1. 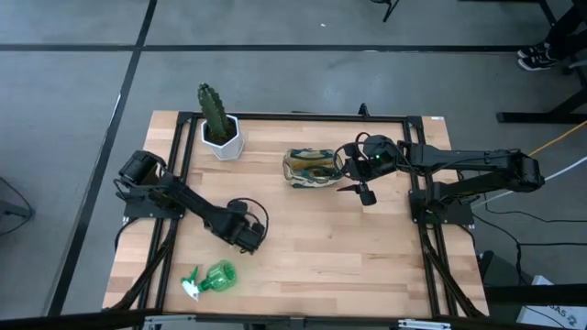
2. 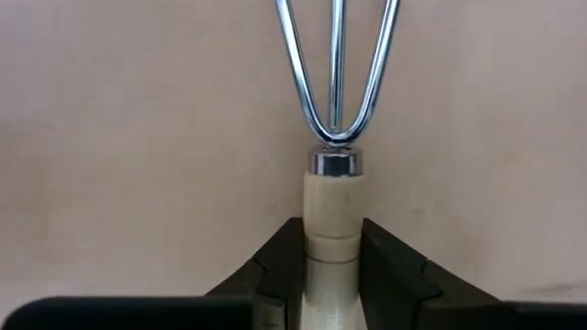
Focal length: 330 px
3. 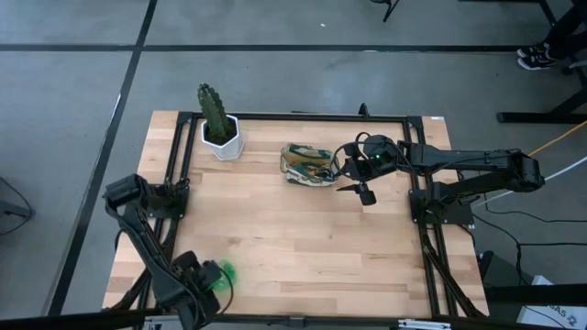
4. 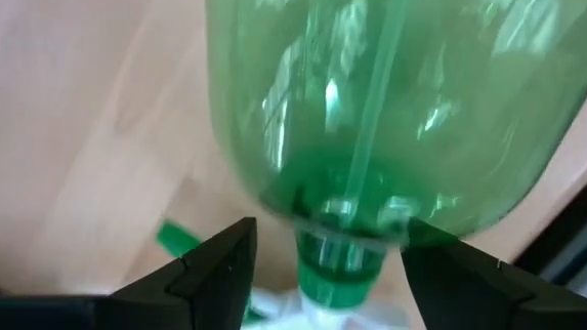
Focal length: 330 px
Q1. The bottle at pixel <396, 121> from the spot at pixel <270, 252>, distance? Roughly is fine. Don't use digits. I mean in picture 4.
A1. eight centimetres

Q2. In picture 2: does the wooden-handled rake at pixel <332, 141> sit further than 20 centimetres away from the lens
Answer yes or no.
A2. no

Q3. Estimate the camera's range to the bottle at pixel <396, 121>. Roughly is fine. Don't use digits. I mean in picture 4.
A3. thirteen centimetres

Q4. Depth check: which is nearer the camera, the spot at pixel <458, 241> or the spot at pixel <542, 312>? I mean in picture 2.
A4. the spot at pixel <542, 312>

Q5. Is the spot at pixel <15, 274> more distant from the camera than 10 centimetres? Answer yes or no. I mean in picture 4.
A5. yes

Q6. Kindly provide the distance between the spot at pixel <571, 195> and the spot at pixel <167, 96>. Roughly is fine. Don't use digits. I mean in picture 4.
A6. eighteen centimetres

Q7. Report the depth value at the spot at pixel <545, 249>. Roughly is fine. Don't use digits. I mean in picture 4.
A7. fourteen centimetres

